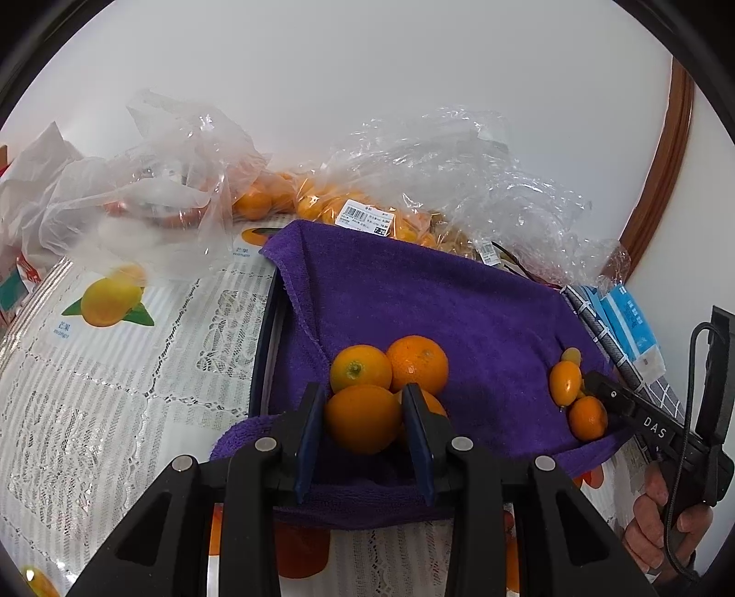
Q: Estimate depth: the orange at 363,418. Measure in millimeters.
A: roughly 105 mm
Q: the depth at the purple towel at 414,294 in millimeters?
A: roughly 251 mm
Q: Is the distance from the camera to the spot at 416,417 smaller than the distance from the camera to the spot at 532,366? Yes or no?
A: yes
